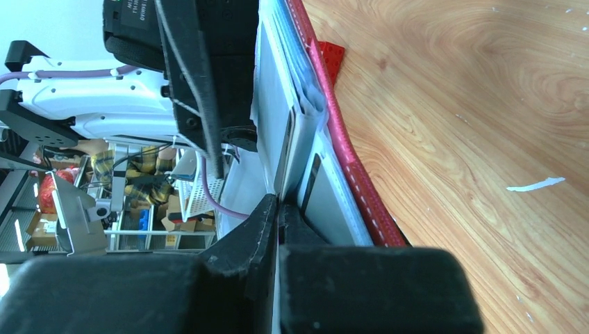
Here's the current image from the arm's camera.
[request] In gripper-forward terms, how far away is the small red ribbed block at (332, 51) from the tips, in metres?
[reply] Looks like 0.308 metres.
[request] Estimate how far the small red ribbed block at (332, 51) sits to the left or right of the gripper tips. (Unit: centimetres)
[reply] 6.2 centimetres to the right, approximately.
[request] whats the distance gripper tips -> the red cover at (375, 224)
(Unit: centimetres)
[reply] The red cover at (375, 224) is 7.8 centimetres away.
